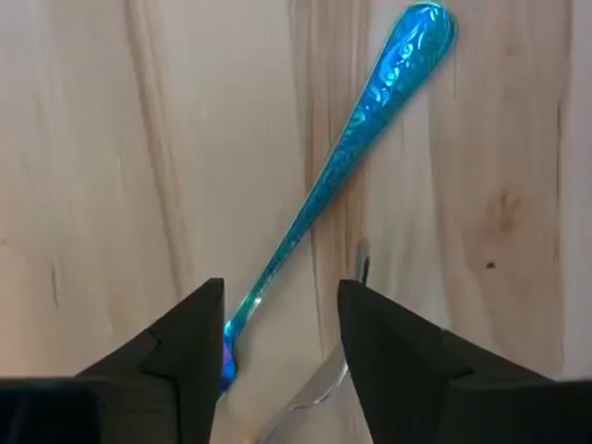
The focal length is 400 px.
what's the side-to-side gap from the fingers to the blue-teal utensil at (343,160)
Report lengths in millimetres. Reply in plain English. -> The left-right offset of the blue-teal utensil at (343,160) with respect to the end effector is 24 mm to the right.
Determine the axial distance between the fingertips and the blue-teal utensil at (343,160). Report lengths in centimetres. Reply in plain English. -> Looking down the gripper's axis, the fingertips are behind the blue-teal utensil at (343,160) by 4.4 cm.
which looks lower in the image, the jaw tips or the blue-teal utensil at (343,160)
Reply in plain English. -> The jaw tips are lower in the image.
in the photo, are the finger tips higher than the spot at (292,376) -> Yes.
